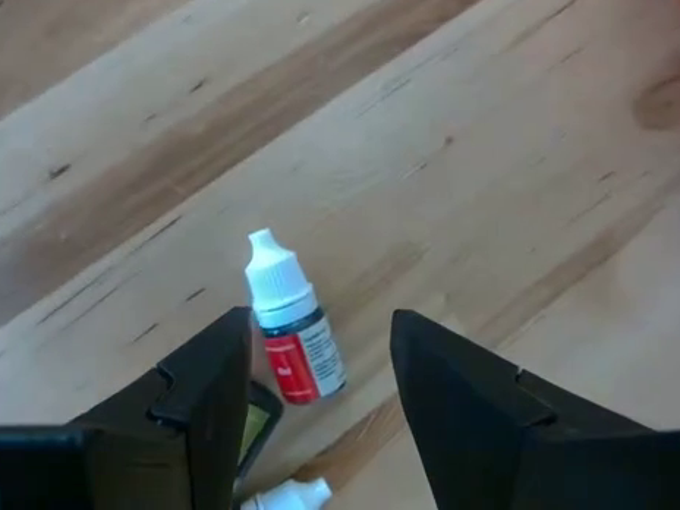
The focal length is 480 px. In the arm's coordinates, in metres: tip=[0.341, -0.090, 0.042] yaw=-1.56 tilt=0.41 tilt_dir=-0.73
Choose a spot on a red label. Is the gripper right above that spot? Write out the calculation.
Red label: pixel (285, 348)
Going straight down, the gripper lands at: (307, 321)
Error right in the image ≈ -0.006 m
Error up in the image ≈ -0.008 m
Image right, in the arm's axes = (cos(yaw), sin(yaw)) = (cos(-1.56), sin(-1.56)) = (0.011, -1.000)
Image up, in the arm's axes = (-sin(yaw), cos(yaw)) = (1.000, 0.011)
Move = error right × image right + error up × image up = -0.006 × (0.011, -1.000) + (-0.008) × (1.000, 0.011) = (-0.008, 0.006) m
Goal = tip + move = (0.341, -0.090) + (-0.008, 0.006) = (0.333, -0.084) m
Distance to move = √((-0.008)² + 0.006²) = 0.010 m
Lined up (within 0.02 m)? 0.010 < 0.02, so yes
